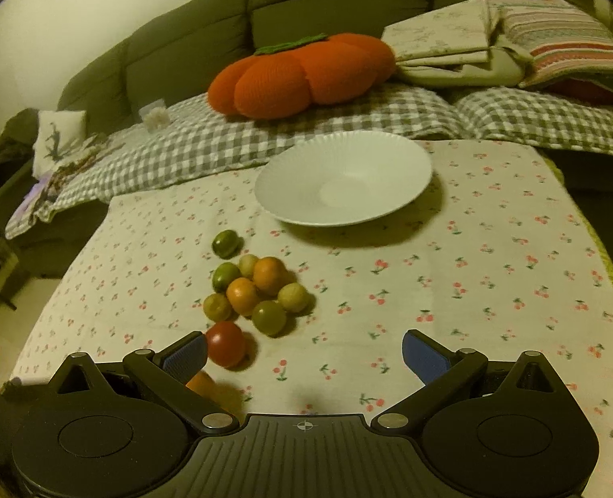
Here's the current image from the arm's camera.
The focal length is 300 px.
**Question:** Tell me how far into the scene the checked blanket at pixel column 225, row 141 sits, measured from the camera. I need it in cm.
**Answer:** The depth is 49.0 cm.

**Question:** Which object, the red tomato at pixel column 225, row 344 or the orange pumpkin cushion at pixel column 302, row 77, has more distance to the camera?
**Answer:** Looks like the orange pumpkin cushion.

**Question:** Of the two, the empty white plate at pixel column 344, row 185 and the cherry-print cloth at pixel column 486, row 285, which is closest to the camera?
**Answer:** The closer one is the cherry-print cloth.

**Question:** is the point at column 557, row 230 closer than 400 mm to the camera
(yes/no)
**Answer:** Yes.

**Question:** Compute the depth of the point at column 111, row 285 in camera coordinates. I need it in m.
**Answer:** Maybe 0.363 m.

